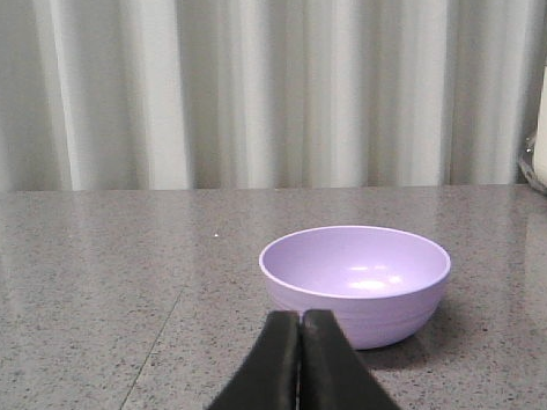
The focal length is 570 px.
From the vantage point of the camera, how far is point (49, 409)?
13.79 inches

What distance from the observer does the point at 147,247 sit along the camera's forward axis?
0.614m

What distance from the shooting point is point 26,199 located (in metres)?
0.817

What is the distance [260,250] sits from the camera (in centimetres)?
58.8

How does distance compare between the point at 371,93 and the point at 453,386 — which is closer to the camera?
the point at 453,386

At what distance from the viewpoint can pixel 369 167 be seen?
0.846m

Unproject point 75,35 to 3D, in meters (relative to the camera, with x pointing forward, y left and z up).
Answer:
(0.803, 0.267, 0.230)

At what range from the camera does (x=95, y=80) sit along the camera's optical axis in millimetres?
832

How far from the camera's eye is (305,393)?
0.310 feet

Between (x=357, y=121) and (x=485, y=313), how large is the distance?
0.423 metres

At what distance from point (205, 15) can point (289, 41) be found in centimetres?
12.0

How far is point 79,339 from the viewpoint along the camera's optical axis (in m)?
0.429

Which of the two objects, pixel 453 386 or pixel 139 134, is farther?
pixel 139 134

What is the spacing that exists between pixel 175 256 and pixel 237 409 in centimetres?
51.1

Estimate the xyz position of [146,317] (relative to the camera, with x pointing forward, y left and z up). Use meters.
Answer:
(0.457, 0.099, -0.089)

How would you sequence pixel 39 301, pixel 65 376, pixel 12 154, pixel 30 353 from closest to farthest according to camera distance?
pixel 65 376
pixel 30 353
pixel 39 301
pixel 12 154

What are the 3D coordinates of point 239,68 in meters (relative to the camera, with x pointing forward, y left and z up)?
(0.806, 0.046, 0.189)

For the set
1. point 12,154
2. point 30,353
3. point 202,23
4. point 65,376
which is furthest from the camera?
point 12,154

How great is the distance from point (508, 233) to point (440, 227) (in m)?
0.071

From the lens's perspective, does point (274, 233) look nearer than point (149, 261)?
No

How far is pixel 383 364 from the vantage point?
37.5 cm

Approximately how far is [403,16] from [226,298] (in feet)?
1.636

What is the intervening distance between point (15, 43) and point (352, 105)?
479mm
